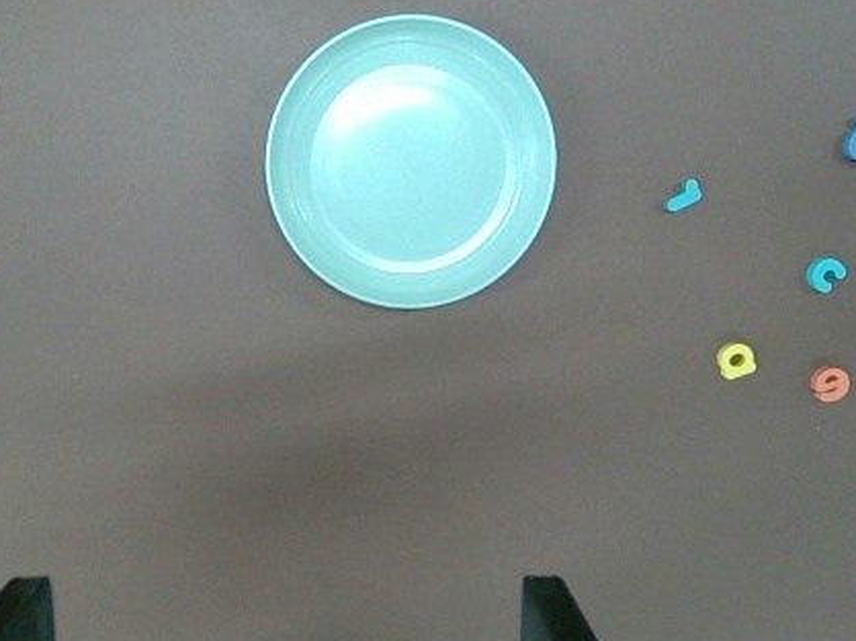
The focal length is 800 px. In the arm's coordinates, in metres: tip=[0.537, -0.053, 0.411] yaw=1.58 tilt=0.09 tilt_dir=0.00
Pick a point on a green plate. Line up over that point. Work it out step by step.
Green plate: at (412, 160)
Where the gripper would land: (325, 283)
Offset right in the image ≈ 0.063 m
Offset up in the image ≈ 0.082 m
Image right, in the arm's axes = (cos(yaw), sin(yaw)) = (cos(1.58), sin(1.58)) = (-0.009, 1.000)
Image up, in the arm's axes = (-sin(yaw), cos(yaw)) = (-1.000, -0.009)
Move = offset right * image right + offset up * image up = 0.063 * (-0.009, 1.000) + 0.082 * (-1.000, -0.009) = (-0.083, 0.062) m
New position = tip + move = (0.537, -0.053) + (-0.083, 0.062) = (0.454, 0.009) m
Distance to move = sqrt((-0.083)^2 + 0.062^2) = 0.104 m
Lined up to begin with (within 0.02 m)? 0.104 >= 0.02, so no
